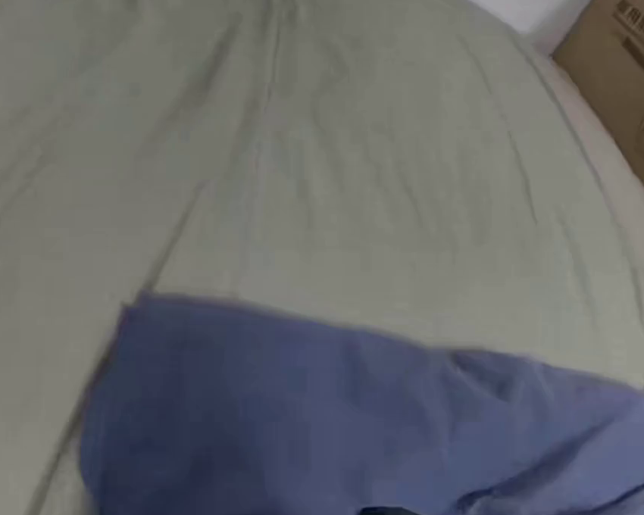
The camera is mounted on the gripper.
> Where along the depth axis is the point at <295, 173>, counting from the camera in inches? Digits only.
10
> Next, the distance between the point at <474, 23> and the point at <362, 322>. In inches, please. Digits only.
32
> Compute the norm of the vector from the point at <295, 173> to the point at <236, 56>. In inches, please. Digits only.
5
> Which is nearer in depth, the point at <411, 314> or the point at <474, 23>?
point at <411, 314>
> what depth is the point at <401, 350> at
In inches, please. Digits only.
9
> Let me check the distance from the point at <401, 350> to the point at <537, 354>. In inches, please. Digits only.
5
